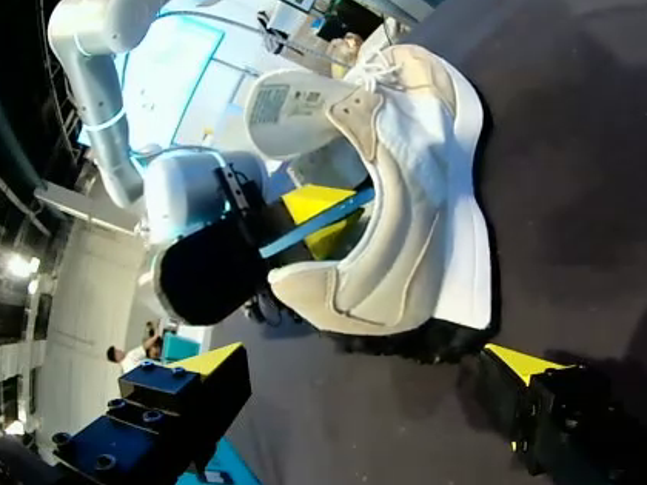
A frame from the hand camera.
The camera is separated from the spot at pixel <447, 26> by 30.0 centimeters.
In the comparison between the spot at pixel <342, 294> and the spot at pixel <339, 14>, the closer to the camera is the spot at pixel <342, 294>.
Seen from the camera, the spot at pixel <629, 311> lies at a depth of 9.9 centimeters.
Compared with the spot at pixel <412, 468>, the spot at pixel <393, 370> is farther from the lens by 5.2 centimeters.
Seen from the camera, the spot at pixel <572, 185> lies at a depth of 14.4 centimeters.
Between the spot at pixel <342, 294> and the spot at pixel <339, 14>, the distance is 259.9 centimeters.
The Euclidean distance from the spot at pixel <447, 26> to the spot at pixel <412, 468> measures 43.9 centimeters.
